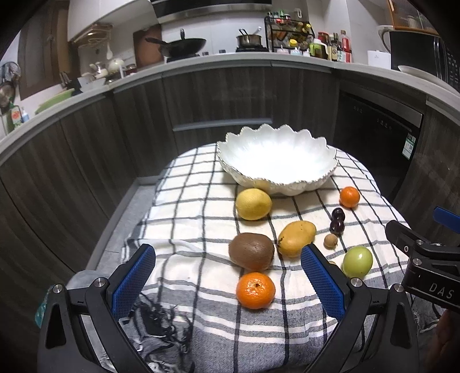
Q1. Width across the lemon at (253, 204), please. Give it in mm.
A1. 63 mm

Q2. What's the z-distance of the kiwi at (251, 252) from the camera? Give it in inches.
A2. 8.3 in

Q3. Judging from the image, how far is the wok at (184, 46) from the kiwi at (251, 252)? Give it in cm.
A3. 117.8 cm

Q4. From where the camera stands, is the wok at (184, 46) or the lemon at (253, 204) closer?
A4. The lemon

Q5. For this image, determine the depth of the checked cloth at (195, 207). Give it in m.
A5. 0.350 m

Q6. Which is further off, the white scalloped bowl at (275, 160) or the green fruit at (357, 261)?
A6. The white scalloped bowl

